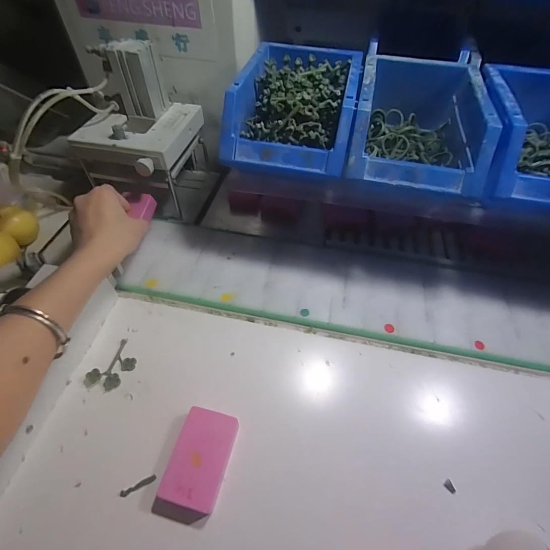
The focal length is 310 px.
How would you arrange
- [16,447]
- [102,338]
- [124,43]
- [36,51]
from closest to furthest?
[16,447], [102,338], [124,43], [36,51]

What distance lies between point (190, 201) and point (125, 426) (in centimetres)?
31.7

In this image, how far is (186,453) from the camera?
0.262 meters

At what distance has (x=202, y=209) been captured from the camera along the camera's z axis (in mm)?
474

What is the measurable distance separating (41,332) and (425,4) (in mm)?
644

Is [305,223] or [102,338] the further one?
[305,223]

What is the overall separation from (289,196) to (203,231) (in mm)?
146

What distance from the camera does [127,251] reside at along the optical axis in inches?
13.00

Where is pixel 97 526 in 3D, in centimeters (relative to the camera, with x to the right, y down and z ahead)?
(-13.9, 19.7, 24.5)

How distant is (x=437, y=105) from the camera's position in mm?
380

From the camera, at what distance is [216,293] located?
373mm

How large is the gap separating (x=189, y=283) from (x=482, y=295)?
1.158 ft

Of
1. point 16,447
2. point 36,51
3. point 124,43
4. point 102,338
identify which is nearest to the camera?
point 16,447

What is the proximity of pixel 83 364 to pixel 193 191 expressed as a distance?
29.1 centimetres

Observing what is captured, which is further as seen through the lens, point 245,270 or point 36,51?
point 36,51

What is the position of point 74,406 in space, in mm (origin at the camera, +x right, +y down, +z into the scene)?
(-192, 126, 299)

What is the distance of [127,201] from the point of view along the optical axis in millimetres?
401

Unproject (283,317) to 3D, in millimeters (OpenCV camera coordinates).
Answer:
(10, 49, 358)

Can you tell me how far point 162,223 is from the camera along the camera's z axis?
1.442 ft

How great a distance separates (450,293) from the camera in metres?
0.379

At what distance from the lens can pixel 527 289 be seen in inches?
15.19

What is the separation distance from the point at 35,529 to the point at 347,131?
421mm

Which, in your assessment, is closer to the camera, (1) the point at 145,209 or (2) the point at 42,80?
(1) the point at 145,209
